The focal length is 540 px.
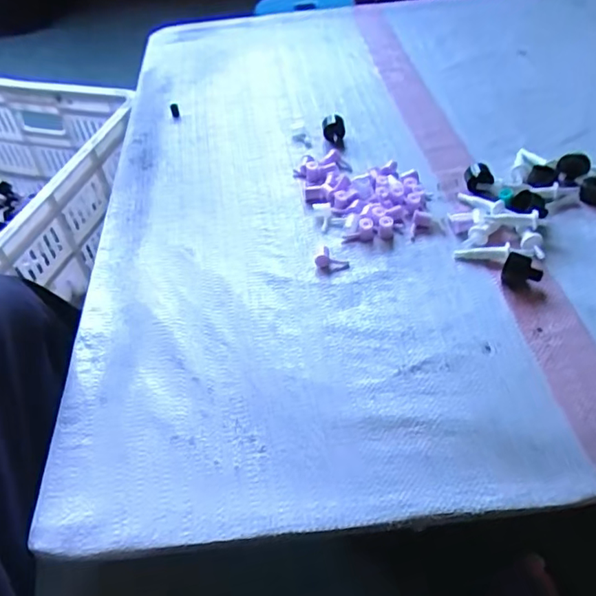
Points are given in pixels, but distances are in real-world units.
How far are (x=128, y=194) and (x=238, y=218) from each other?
0.161 meters

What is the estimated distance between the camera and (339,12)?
0.968 metres

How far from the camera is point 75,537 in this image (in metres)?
0.412

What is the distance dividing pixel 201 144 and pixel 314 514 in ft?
1.712

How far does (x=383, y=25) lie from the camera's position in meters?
0.921

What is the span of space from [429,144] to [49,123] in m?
0.695

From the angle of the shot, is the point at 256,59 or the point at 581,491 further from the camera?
the point at 256,59

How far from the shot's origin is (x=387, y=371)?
0.487 metres

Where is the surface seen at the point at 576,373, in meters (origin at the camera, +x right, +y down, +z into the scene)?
(0.243, 0.066, 0.471)

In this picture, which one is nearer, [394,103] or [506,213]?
[506,213]

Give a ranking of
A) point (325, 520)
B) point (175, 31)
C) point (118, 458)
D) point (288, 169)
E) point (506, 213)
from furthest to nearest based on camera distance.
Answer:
point (175, 31) > point (288, 169) > point (506, 213) > point (118, 458) > point (325, 520)

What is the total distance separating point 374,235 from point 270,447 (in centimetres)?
27.1

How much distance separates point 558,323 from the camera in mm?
507

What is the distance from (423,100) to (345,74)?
134 millimetres

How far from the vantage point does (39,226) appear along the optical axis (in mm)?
735

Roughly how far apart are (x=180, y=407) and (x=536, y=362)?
32.1cm

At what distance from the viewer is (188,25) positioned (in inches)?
38.75

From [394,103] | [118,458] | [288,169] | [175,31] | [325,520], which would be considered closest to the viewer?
[325,520]

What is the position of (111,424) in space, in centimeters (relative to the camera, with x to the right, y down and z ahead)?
(-16.5, 11.2, 47.5)

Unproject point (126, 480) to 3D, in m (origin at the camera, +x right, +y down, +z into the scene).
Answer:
(-0.140, 0.149, 0.439)

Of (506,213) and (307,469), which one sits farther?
(506,213)

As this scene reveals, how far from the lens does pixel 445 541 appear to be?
793 millimetres

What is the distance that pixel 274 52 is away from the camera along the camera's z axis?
2.958 ft
